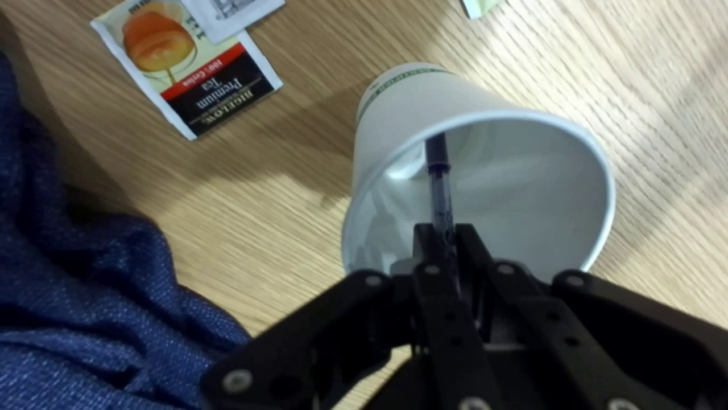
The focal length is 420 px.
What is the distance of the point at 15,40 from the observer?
18.2cm

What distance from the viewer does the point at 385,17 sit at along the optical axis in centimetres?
19.3

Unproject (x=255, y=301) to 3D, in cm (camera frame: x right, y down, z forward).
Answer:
(-7.5, 6.4, 27.8)

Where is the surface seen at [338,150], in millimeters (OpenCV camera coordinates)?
(-16, -30, 226)

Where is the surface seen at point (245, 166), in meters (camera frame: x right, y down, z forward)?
(-0.066, -0.021, 0.225)

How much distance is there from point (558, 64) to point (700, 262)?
0.667ft

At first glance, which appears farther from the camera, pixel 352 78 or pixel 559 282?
pixel 352 78

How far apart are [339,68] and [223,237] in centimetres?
12.1

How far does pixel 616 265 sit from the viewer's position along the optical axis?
29.5 cm

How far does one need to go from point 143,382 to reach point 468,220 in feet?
0.638

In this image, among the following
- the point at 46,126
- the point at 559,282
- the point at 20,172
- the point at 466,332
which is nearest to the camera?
the point at 466,332

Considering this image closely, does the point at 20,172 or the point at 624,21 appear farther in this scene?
the point at 624,21

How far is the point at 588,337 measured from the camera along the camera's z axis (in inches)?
3.56

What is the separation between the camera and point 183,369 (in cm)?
24.3

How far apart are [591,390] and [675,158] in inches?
9.43

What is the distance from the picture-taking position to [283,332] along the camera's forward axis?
9.8cm

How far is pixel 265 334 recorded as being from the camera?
98 mm

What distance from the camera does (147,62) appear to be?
191 millimetres

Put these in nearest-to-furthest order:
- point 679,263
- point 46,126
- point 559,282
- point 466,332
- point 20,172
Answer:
point 466,332
point 559,282
point 20,172
point 46,126
point 679,263

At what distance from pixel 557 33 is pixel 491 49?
33 mm

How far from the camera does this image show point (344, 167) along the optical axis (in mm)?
232

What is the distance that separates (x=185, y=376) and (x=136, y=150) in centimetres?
13.3

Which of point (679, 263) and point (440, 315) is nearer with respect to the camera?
point (440, 315)
